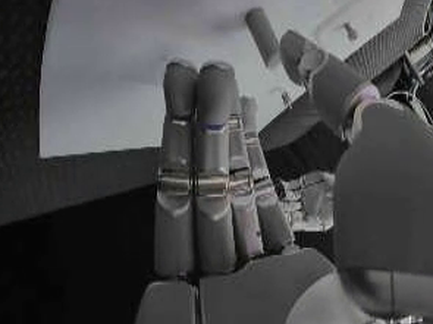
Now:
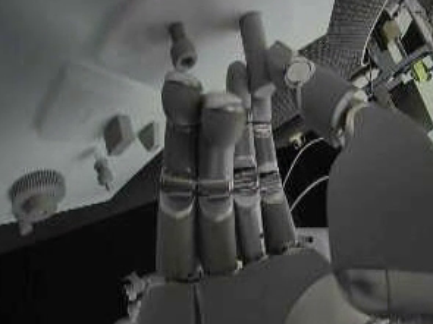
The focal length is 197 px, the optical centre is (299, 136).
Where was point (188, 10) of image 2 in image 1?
[350, 16]
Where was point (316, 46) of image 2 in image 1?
[393, 24]
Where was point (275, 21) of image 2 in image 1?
[377, 15]
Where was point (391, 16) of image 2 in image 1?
out of view
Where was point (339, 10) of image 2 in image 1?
[407, 2]
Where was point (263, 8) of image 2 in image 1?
[374, 11]
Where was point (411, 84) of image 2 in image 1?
out of view
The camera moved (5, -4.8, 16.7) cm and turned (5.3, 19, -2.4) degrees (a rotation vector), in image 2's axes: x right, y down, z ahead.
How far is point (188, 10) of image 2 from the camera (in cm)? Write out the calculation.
In image 1: (350, 16)
Lens distortion: too large to triangulate
Estimated depth ≈ 8.8 cm
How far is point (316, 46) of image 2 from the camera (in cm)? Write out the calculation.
In image 1: (393, 24)
Lens distortion: too large to triangulate
Estimated depth ≈ 26.0 cm
